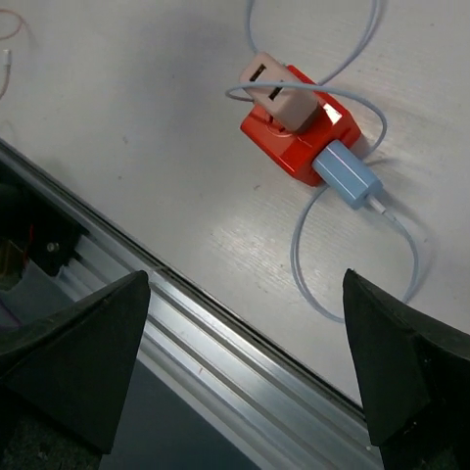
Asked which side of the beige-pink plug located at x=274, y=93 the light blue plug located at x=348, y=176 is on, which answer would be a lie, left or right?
Left.

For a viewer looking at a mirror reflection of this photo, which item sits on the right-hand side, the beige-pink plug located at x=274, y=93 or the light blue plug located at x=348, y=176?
The beige-pink plug.

